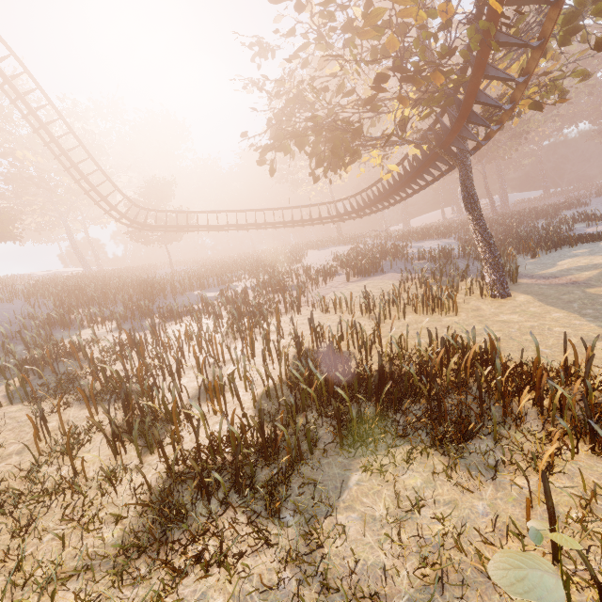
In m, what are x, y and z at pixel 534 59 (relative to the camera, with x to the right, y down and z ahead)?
(6.52, -6.73, 8.39)

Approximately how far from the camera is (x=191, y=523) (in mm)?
4875

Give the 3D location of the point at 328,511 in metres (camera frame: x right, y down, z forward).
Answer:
(0.43, 3.28, 4.69)

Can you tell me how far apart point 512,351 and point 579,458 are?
402 centimetres

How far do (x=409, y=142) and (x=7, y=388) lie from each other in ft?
53.6

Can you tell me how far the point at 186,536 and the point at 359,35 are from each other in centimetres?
1162

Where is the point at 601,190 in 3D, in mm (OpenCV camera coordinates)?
(48643, -17889, 48719)

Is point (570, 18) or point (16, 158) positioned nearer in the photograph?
point (570, 18)

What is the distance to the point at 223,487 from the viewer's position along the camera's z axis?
5.04 metres

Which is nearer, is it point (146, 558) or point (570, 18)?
point (146, 558)

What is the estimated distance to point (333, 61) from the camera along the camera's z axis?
38.8m

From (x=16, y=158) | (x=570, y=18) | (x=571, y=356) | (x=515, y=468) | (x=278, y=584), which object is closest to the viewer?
(x=278, y=584)

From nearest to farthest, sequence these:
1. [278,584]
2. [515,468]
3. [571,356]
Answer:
1. [278,584]
2. [515,468]
3. [571,356]

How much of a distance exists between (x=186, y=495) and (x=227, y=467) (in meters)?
0.80

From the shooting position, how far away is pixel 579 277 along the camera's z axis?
13836 millimetres

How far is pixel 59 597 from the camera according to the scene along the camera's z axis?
12.7 ft

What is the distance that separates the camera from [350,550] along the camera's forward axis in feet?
14.2

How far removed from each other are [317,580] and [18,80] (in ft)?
199

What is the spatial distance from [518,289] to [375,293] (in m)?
6.47

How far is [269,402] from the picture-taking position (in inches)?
309

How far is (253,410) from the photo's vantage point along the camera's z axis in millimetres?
7578

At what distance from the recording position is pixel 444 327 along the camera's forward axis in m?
10.9

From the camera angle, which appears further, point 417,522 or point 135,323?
point 135,323
